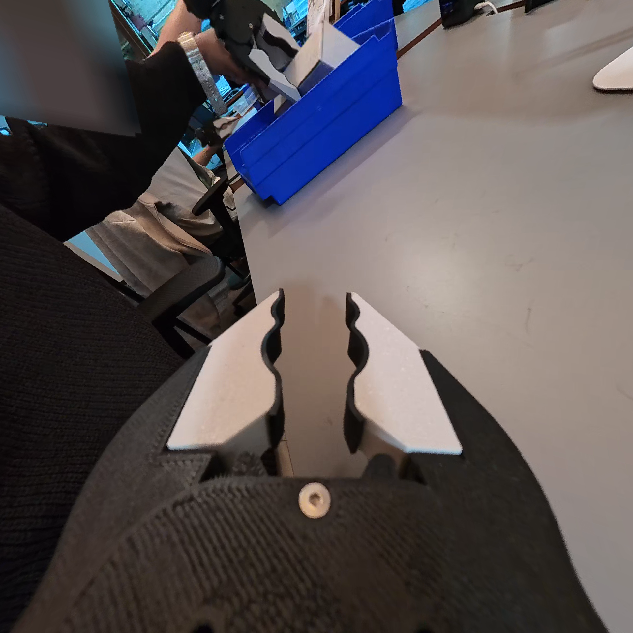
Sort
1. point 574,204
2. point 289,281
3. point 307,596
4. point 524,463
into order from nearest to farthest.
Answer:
point 307,596 < point 524,463 < point 574,204 < point 289,281

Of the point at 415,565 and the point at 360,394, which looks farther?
the point at 360,394

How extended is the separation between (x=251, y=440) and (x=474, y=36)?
70.0cm

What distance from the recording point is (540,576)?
1.73 inches

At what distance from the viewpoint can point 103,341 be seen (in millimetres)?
242

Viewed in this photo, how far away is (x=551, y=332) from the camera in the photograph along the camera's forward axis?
149mm

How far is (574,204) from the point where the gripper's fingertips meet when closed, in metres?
0.194

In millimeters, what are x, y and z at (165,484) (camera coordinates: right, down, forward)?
(-32, 35, 56)

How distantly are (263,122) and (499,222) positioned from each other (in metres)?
0.533

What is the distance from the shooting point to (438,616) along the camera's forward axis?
38 mm

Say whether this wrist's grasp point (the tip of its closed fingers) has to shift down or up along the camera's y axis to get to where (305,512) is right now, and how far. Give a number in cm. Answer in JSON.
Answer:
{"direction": "down", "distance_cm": 5.0}

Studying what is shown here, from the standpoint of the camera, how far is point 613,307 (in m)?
0.141

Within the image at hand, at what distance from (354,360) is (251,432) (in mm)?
56

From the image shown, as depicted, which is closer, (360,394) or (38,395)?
(360,394)

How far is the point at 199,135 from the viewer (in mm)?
1251

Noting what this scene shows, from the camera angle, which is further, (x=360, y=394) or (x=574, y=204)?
(x=574, y=204)

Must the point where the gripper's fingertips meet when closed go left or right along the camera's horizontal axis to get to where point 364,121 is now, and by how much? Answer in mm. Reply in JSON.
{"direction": "right", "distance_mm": 77}

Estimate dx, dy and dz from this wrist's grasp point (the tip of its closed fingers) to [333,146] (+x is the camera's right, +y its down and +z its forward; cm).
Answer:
(2.8, -26.3, 28.0)

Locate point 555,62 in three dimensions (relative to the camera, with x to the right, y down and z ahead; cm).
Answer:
(26.4, -28.1, 29.3)

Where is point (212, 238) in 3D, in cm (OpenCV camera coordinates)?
(-43.9, -32.8, 111.6)

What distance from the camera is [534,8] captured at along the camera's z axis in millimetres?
396

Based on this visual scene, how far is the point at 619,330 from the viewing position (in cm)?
13.4

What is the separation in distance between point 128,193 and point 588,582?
60.4 centimetres

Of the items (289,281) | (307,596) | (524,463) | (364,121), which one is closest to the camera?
(307,596)

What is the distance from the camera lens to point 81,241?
2.006m

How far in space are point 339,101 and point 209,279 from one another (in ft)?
1.070

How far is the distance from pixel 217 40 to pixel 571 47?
47.2cm
